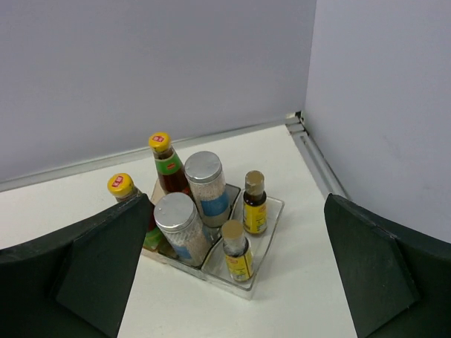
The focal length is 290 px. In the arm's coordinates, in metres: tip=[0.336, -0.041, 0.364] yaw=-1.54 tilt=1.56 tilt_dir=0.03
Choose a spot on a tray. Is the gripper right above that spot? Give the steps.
Tray: at (212, 271)
Spot straight below the gripper: (258, 334)
Gap right in the image ≈ -0.069 m
Gap up in the image ≈ 0.085 m
Image right, in the arm's axes = (cos(yaw), sin(yaw)) = (cos(-1.54), sin(-1.54)) = (0.031, -1.000)
Image up, in the arm's axes = (-sin(yaw), cos(yaw)) = (1.000, 0.031)
Move = gap right × image right + gap up × image up = -0.069 × (0.031, -1.000) + 0.085 × (1.000, 0.031) = (0.083, 0.072) m
New position = tip + move = (0.336, -0.041) + (0.083, 0.072) = (0.419, 0.031) m
Length of the move = √(0.083² + 0.072²) = 0.110 m
Lined up (within 0.02 m)? 0.110 ≥ 0.02, so no
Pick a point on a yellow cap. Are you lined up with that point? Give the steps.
Yellow cap: at (159, 141)
Spot straight below the gripper: (258, 334)
Gap right in the image ≈ -0.130 m
Gap up in the image ≈ 0.220 m
Image right, in the arm's axes = (cos(yaw), sin(yaw)) = (cos(-1.54), sin(-1.54)) = (0.031, -1.000)
Image up, in the arm's axes = (-sin(yaw), cos(yaw)) = (1.000, 0.031)
Move = gap right × image right + gap up × image up = -0.130 × (0.031, -1.000) + 0.220 × (1.000, 0.031) = (0.216, 0.137) m
New position = tip + move = (0.336, -0.041) + (0.216, 0.137) = (0.552, 0.096) m
Length of the move = √(0.216² + 0.137²) = 0.256 m
Lined up (within 0.02 m)? 0.256 ≥ 0.02, so no
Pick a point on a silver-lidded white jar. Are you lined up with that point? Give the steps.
Silver-lidded white jar: at (175, 213)
Spot straight below the gripper: (258, 334)
Gap right in the image ≈ -0.102 m
Gap up in the image ≈ 0.120 m
Image right, in the arm's axes = (cos(yaw), sin(yaw)) = (cos(-1.54), sin(-1.54)) = (0.031, -1.000)
Image up, in the arm's axes = (-sin(yaw), cos(yaw)) = (1.000, 0.031)
Move = gap right × image right + gap up × image up = -0.102 × (0.031, -1.000) + 0.120 × (1.000, 0.031) = (0.117, 0.106) m
New position = tip + move = (0.336, -0.041) + (0.117, 0.106) = (0.453, 0.065) m
Length of the move = √(0.117² + 0.106²) = 0.158 m
Lined up (within 0.02 m)? 0.158 ≥ 0.02, so no
